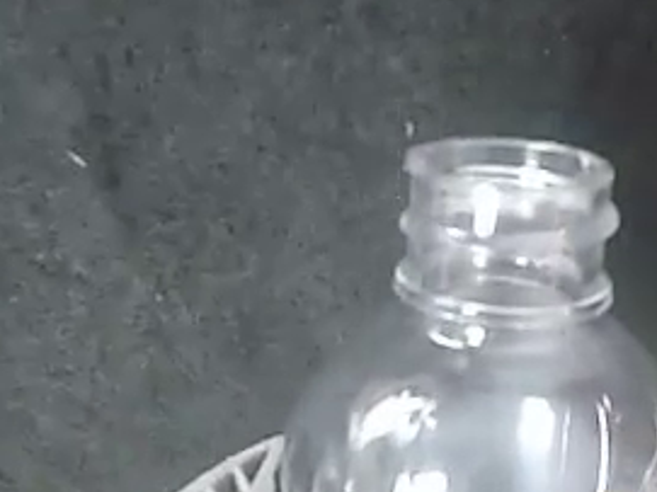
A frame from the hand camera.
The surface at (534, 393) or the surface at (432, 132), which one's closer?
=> The nearer one is the surface at (534, 393).
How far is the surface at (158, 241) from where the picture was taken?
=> Roughly 15.7 centimeters from the viewpoint.
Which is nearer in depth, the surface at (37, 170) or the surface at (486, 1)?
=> The surface at (486, 1) sits closer.
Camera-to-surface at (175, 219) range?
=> Maybe 15.5 centimeters.
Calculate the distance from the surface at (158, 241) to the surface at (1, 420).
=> My estimate is 4.2 centimeters.
